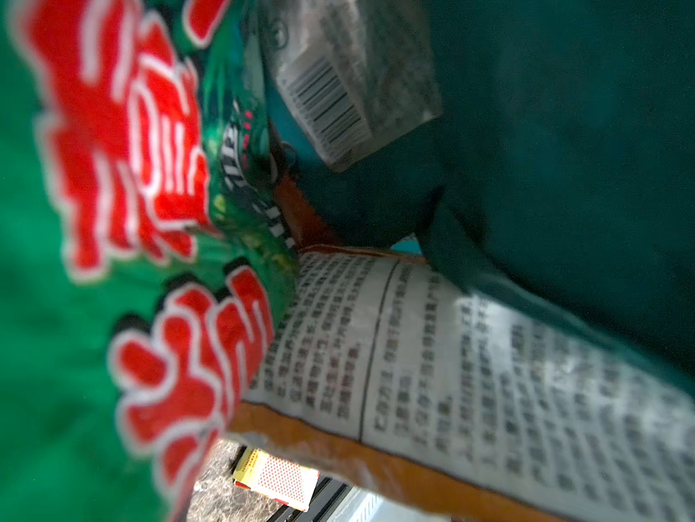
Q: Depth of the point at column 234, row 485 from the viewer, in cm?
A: 23.2 cm
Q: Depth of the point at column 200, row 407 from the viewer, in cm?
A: 5.7 cm
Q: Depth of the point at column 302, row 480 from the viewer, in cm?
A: 28.3 cm
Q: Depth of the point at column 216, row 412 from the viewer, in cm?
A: 6.0 cm
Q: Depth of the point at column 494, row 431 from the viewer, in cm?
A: 6.5 cm
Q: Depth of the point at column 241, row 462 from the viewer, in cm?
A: 23.4 cm
